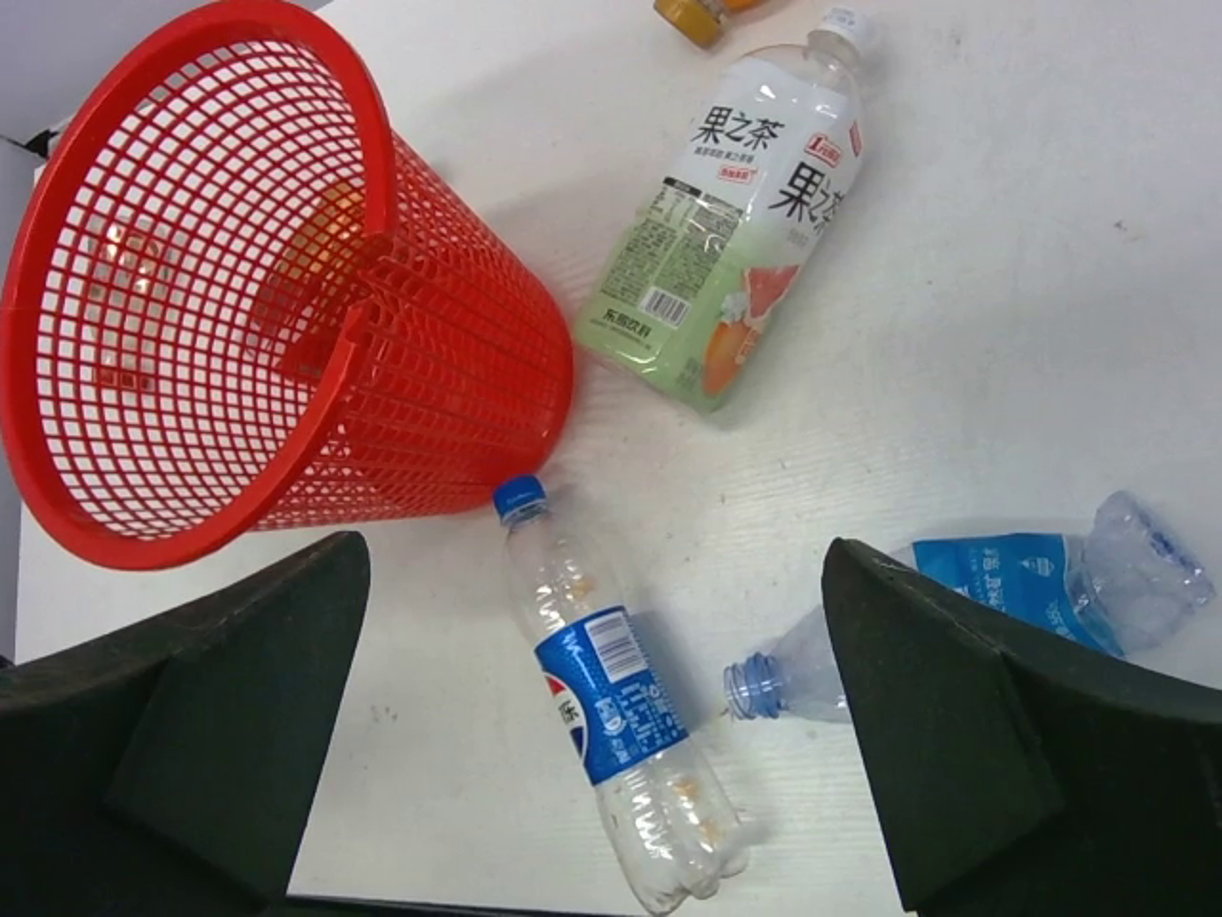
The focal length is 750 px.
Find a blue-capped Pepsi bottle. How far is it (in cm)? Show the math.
Position in the image: (669, 812)
Edge pixels: (558, 711), (652, 670)
Span in the image = √((652 − 558)² + (711 − 670)²) = 103 px
Physical span ≈ 5.4 cm
Distance = focal length × physical span / span in the image = 750 × 5.4 / 103 = 39.3 cm
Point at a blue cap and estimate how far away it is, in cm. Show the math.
Position in the image: (520, 491)
Edge pixels: (496, 504), (541, 484)
Span in the image = √((541 − 496)² + (504 − 484)²) = 49 px
Physical span ≈ 2.9 cm
Distance = focal length × physical span / span in the image = 750 × 2.9 / 49 = 44.4 cm
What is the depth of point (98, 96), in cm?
36.5
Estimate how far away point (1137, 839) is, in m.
0.063
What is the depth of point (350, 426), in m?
0.302
